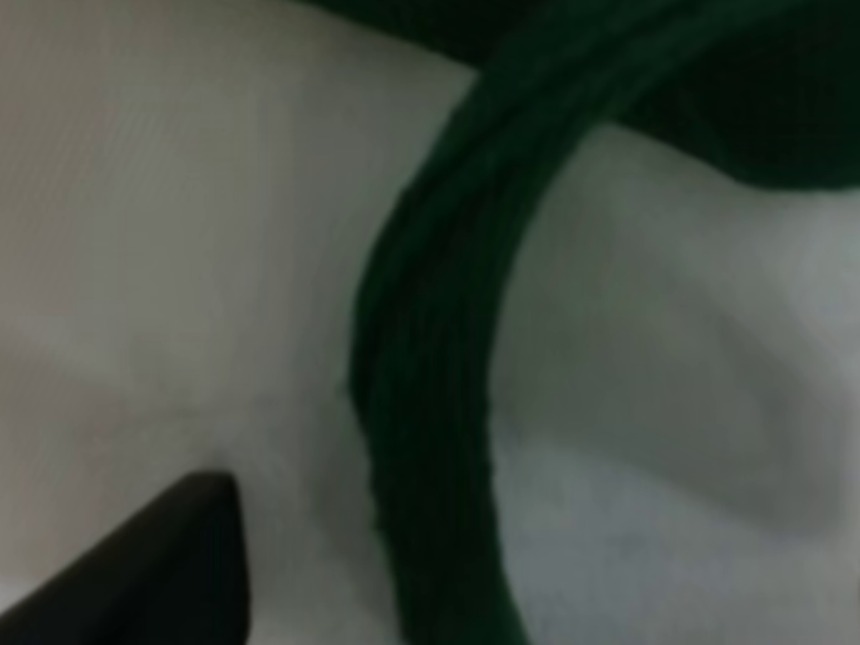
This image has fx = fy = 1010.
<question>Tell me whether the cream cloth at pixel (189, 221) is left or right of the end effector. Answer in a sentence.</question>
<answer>In the photo, the cream cloth at pixel (189, 221) is found to the left of the gripper.</answer>
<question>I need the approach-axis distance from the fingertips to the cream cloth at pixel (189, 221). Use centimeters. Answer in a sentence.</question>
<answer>The approach depth from the fingertips to the cream cloth at pixel (189, 221) is about 1.8cm.</answer>
